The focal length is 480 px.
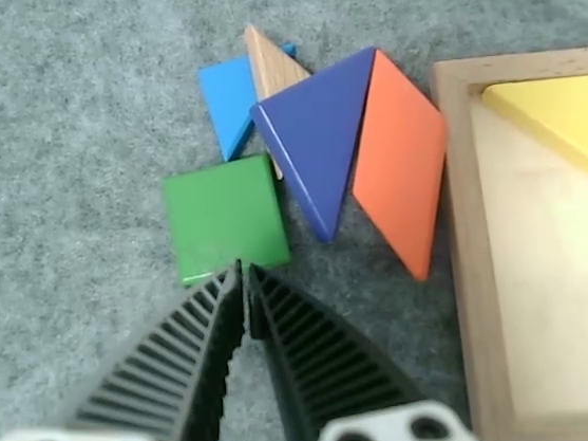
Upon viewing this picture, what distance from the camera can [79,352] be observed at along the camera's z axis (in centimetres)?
15.3

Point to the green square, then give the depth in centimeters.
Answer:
(225, 217), 14.1 centimeters

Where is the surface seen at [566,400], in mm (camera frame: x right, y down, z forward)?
(77, 51, 136)

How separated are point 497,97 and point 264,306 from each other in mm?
99

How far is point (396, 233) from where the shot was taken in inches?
5.53

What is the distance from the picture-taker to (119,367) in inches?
3.51

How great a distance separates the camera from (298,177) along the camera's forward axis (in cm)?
13.9

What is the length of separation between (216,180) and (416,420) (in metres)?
0.092

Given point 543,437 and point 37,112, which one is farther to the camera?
point 37,112

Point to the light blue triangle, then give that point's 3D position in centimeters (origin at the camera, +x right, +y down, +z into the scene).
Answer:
(228, 104), at (-2.2, -3.8, 15.7)

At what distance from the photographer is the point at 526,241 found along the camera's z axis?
5.73 inches

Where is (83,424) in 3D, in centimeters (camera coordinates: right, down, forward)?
(-3.4, 3.3, 7.7)

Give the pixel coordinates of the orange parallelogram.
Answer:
[398,168]

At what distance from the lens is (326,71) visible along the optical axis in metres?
0.148

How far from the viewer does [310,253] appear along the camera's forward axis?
0.152 metres

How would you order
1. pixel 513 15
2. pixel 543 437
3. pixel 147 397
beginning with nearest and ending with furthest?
pixel 147 397
pixel 543 437
pixel 513 15

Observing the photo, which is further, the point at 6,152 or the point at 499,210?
the point at 6,152

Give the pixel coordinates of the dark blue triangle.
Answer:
(319, 141)

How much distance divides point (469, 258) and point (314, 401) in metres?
0.076

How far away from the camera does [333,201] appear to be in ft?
0.466

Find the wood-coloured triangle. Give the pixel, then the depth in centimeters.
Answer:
(272, 62), 14.9 centimeters
